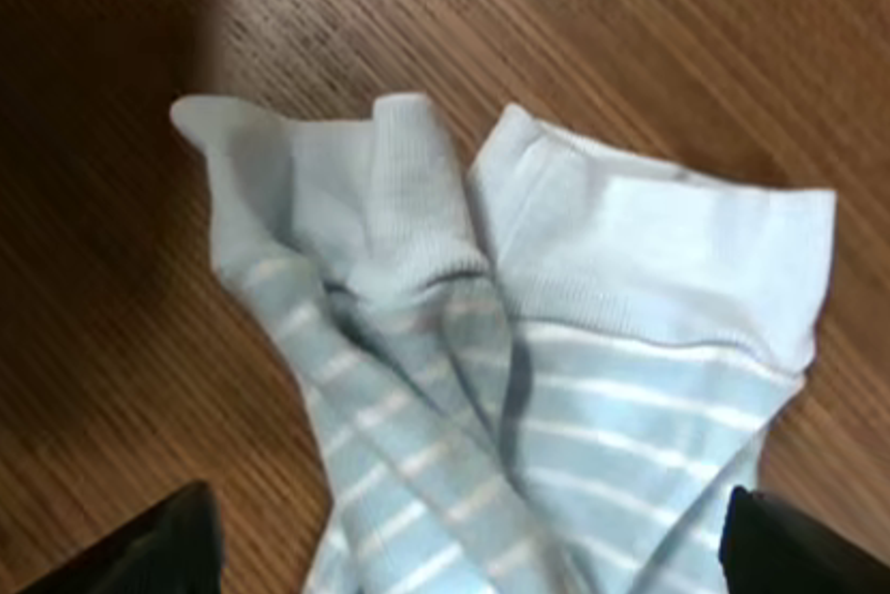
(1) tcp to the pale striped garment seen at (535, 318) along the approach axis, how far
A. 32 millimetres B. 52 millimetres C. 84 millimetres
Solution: B. 52 millimetres
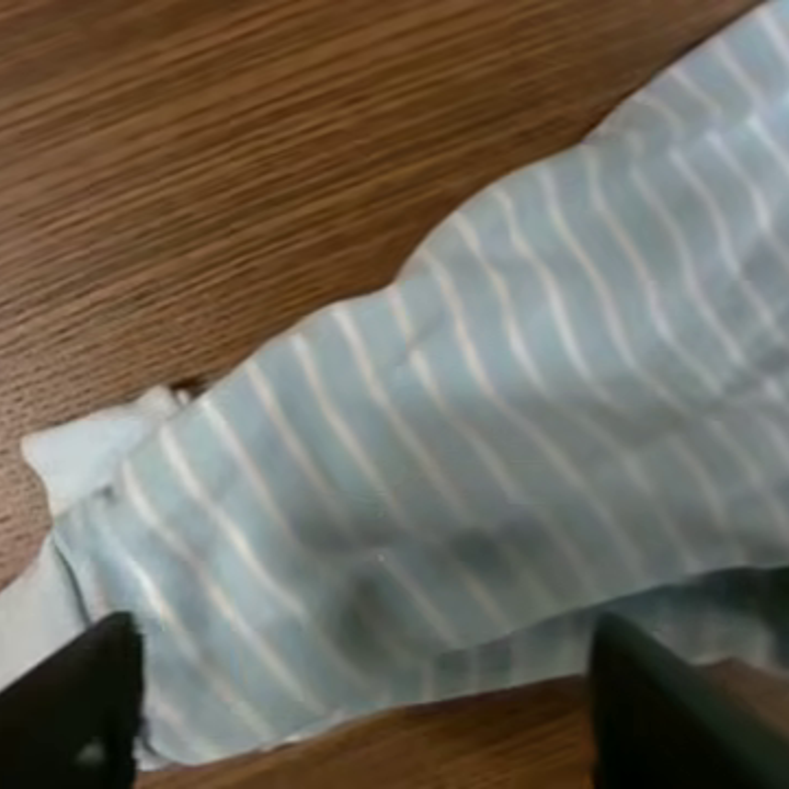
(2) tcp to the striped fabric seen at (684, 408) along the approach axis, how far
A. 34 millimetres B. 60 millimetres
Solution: B. 60 millimetres
